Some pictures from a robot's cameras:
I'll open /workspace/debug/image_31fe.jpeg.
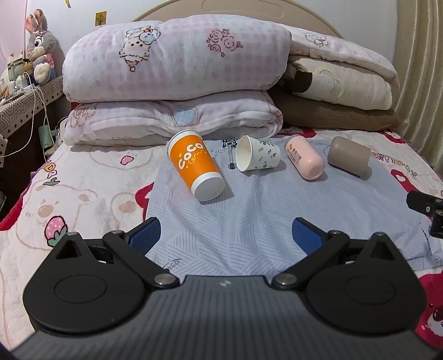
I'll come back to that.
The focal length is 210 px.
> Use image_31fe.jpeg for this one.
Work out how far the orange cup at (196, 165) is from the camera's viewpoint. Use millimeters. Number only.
350
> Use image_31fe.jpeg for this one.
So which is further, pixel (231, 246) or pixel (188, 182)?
pixel (188, 182)
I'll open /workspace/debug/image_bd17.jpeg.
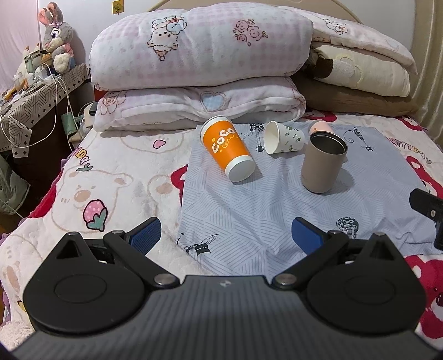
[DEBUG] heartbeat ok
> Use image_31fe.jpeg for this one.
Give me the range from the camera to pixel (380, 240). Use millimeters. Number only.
73
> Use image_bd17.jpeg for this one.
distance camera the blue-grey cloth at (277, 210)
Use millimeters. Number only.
338
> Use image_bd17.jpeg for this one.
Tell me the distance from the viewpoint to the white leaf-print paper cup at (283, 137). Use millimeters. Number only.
414
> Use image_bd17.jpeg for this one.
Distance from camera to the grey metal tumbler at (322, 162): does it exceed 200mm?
yes
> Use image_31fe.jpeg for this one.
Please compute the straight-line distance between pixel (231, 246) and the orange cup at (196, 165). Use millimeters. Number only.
147
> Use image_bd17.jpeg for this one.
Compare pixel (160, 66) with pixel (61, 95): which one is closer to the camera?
pixel (160, 66)
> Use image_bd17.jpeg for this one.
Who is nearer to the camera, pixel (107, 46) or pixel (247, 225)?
pixel (247, 225)
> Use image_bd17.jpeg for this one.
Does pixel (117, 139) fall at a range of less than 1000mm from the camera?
yes
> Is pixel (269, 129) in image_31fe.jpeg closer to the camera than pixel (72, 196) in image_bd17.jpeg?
no
